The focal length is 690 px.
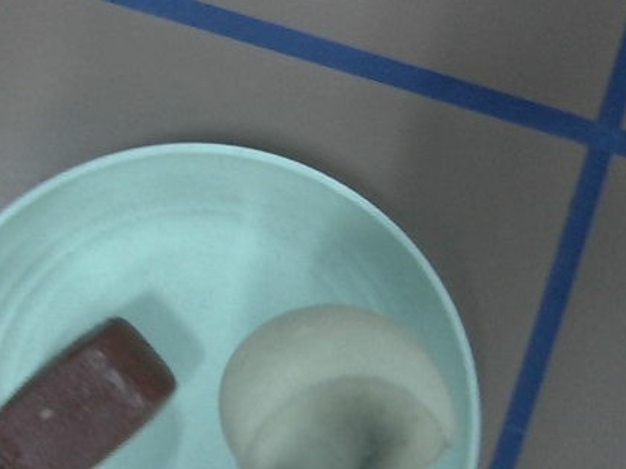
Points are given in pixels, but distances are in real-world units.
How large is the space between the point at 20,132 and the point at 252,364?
5.71 inches

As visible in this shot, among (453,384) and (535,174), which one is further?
(535,174)

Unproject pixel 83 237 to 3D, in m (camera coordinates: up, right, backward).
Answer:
(-0.001, -0.083, -0.246)

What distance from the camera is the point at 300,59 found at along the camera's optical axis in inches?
10.26

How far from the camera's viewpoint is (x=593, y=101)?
0.274 metres

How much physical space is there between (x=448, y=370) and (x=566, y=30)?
0.448 feet

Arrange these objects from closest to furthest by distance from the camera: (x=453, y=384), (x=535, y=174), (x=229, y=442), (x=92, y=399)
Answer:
(x=229, y=442), (x=92, y=399), (x=453, y=384), (x=535, y=174)

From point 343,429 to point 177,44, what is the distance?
16.3 centimetres

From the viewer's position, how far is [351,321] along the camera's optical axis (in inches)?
6.58

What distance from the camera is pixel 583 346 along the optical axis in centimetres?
27.8

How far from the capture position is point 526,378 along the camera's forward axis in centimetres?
27.6

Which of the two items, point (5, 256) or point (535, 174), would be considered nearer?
point (5, 256)

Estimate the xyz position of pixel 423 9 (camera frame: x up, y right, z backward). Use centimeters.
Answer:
(8.5, 4.1, -26.5)

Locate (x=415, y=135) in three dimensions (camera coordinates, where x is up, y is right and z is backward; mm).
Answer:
(38, 39, -267)

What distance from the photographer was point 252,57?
0.848ft

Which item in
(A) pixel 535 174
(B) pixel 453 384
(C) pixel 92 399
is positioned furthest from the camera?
(A) pixel 535 174

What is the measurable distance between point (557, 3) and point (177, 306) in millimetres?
184

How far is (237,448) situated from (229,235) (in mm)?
113

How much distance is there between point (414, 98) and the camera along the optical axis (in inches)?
10.48

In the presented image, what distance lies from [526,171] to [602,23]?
0.064 meters

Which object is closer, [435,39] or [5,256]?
[5,256]

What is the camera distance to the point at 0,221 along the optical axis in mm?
223

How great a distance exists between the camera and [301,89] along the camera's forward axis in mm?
261
